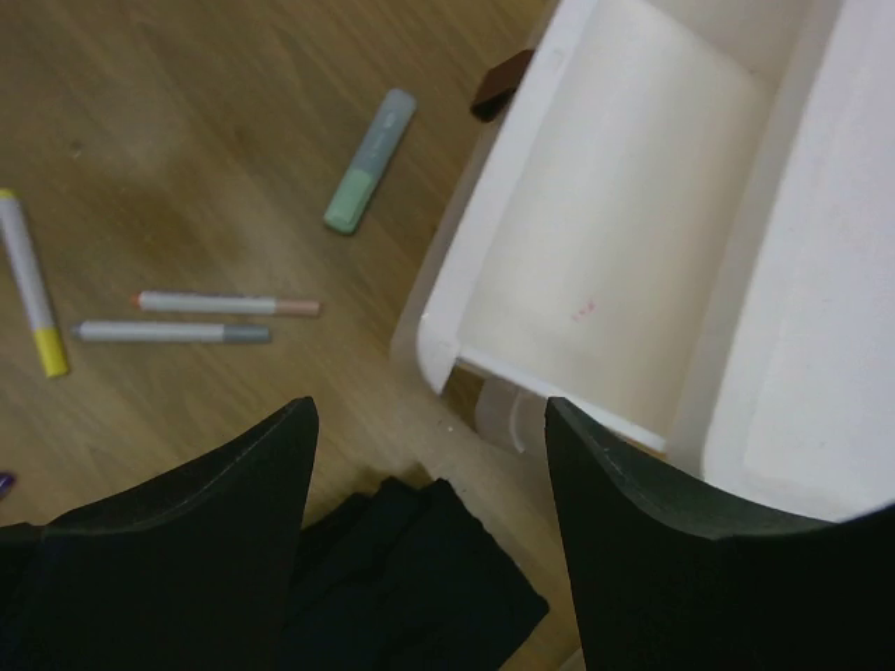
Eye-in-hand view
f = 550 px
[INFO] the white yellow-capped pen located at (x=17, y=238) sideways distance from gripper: 27 centimeters left
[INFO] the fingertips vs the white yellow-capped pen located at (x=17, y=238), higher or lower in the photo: lower
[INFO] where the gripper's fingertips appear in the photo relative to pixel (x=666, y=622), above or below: above
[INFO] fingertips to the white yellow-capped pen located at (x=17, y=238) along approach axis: 19 centimeters
